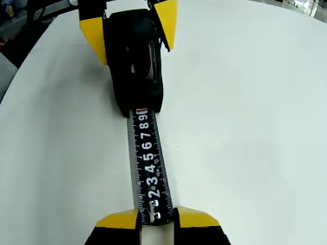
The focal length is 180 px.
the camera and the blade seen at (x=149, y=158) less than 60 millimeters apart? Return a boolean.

false

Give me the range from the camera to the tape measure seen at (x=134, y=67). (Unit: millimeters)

roughly 138 millimeters

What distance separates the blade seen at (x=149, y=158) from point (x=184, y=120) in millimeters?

roughly 55 millimeters

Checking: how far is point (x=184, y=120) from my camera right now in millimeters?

roughly 174 millimeters

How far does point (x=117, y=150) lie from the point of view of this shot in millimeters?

roughly 154 millimeters

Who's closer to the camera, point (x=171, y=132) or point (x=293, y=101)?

point (x=171, y=132)

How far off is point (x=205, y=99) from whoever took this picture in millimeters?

roughly 190 millimeters

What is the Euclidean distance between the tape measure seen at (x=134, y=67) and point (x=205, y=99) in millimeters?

roughly 87 millimeters

